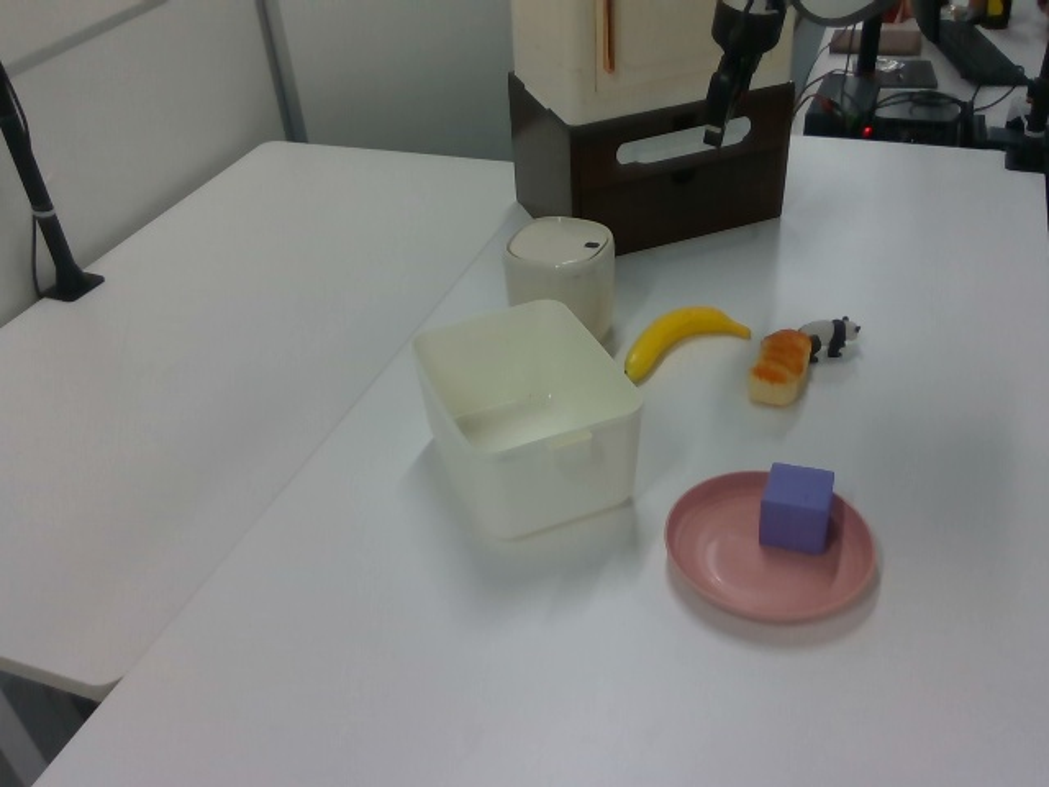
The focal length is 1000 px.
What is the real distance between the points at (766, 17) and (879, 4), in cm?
17.7
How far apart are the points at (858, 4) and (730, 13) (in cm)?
18.8
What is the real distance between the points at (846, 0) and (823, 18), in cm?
3.1
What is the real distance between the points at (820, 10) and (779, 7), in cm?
11.9
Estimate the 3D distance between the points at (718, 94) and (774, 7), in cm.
10.5
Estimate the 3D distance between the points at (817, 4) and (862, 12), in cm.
4.2
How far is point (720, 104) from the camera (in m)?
1.097
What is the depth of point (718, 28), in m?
1.079
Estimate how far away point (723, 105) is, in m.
1.096
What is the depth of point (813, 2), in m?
0.905
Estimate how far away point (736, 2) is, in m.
1.031
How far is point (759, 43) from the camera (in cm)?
106.8
